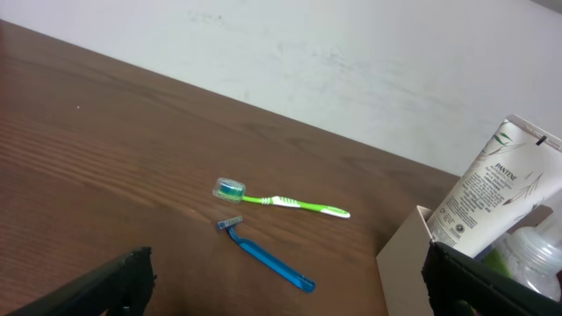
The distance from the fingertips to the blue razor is 0.204m.
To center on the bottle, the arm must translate right.
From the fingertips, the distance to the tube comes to 0.230m.
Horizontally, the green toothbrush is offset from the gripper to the left.
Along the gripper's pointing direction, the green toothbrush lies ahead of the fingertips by 0.218m.
